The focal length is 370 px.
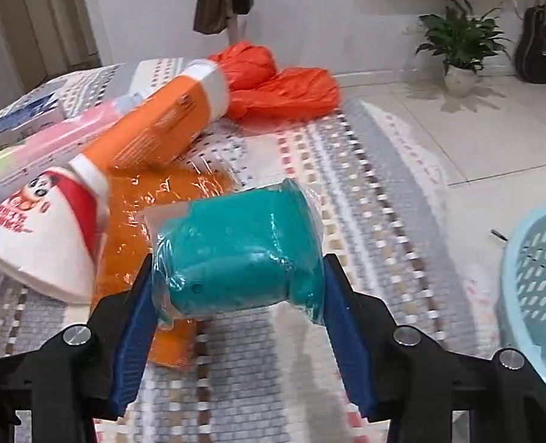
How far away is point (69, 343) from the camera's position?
71 millimetres

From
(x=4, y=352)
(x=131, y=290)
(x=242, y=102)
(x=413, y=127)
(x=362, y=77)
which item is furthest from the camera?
(x=362, y=77)

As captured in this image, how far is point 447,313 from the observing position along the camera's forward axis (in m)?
0.19

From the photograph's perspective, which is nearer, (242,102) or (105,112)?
(105,112)

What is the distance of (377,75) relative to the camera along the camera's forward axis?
188.2 cm

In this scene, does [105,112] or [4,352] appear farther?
[105,112]

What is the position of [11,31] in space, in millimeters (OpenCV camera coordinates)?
(-2060, -1453, 2102)

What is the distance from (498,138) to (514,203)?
0.51m

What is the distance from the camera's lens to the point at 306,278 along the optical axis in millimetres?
105

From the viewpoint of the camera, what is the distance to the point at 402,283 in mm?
196

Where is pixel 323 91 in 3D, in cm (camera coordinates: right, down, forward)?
(4.6, -11.3, 31.1)

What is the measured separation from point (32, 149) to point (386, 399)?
275mm

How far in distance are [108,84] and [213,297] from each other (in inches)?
15.46

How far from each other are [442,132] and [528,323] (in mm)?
1324

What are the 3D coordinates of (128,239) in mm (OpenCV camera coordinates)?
(-77, 11, 188)

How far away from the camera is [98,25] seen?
4.970ft

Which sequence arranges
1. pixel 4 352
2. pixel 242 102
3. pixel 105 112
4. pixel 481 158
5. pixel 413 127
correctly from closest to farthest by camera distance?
1. pixel 4 352
2. pixel 105 112
3. pixel 242 102
4. pixel 481 158
5. pixel 413 127

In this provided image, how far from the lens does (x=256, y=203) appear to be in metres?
0.11

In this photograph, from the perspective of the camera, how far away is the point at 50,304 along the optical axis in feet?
0.66

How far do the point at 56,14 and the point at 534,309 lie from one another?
11.868 feet

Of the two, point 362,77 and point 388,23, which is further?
point 362,77

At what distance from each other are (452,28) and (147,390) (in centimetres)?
198.2

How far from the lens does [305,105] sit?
29.9cm
